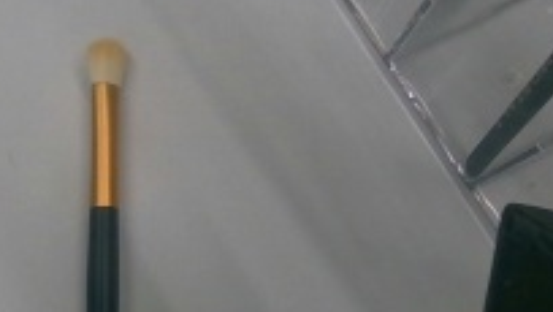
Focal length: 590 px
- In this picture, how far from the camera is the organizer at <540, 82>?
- Around 15.4 cm.
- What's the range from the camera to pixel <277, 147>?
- Around 16.5 cm.
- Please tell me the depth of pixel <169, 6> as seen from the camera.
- Around 17.3 cm.
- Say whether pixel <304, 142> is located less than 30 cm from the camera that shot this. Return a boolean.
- True
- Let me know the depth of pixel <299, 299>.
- Around 15.3 cm.
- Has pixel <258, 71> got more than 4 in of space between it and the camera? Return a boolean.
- True
